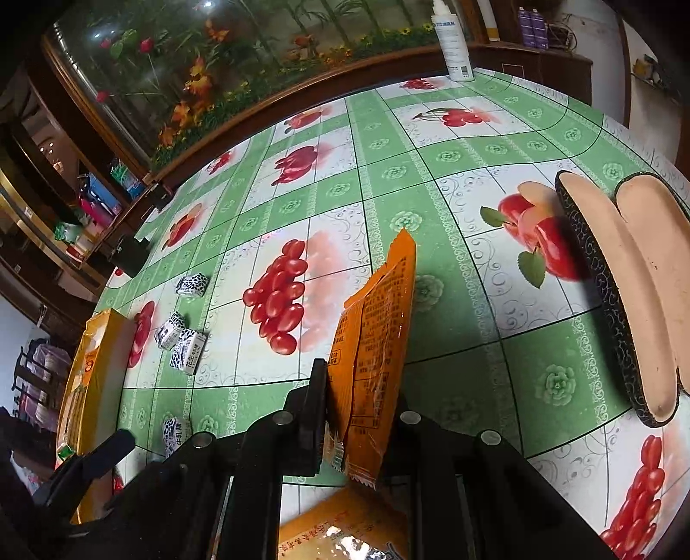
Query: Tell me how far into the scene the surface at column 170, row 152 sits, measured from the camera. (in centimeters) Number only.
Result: 99.9
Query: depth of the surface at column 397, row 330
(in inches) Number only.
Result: 3.2
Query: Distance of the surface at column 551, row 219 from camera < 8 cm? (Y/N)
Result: N
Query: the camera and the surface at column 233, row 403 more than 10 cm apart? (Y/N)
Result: Y
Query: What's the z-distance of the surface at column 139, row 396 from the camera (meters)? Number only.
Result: 0.191
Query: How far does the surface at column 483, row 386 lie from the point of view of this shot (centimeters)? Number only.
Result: 10.3
